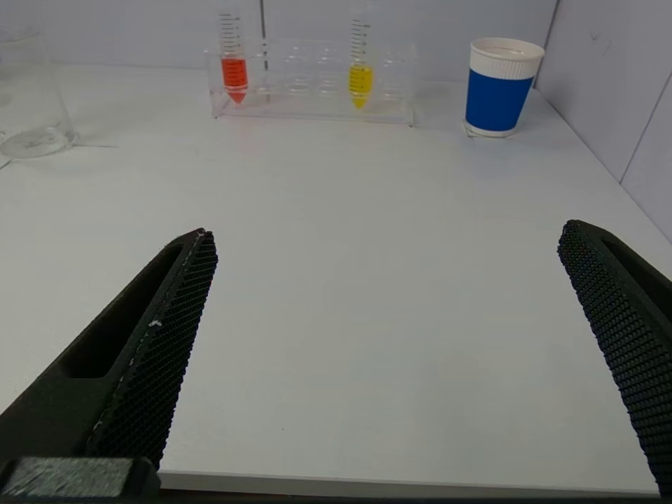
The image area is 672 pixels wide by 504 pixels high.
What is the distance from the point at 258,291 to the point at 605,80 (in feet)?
1.41

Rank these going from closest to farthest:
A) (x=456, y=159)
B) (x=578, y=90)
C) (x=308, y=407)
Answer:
(x=308, y=407) → (x=456, y=159) → (x=578, y=90)

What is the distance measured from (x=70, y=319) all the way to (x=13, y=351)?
0.03m

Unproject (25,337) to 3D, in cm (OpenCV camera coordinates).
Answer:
(-18.3, 5.1, 27.3)

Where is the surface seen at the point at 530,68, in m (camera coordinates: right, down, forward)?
(0.199, -0.188, 0.460)

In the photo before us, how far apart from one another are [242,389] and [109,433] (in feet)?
0.61

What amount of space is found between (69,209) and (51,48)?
1.458 ft

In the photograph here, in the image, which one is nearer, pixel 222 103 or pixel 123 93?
pixel 222 103

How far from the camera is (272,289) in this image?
309mm

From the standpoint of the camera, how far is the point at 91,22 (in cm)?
65.5

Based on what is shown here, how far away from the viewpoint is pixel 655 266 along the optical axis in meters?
0.34

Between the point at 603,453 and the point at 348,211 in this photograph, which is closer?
the point at 603,453

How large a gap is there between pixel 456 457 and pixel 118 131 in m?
0.47

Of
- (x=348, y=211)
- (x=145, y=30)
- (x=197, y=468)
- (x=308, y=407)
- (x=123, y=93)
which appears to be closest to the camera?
(x=197, y=468)

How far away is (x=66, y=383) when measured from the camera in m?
0.07

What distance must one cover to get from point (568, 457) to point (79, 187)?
422mm

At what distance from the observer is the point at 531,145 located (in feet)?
1.64

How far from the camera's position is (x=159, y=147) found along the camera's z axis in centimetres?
47.6

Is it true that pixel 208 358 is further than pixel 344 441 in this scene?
Yes

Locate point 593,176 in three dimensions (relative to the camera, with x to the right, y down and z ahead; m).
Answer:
(0.259, -0.076, 0.447)

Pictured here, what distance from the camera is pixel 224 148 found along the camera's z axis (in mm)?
476

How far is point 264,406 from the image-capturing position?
23.8 centimetres

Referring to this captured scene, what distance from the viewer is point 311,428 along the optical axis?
228 millimetres
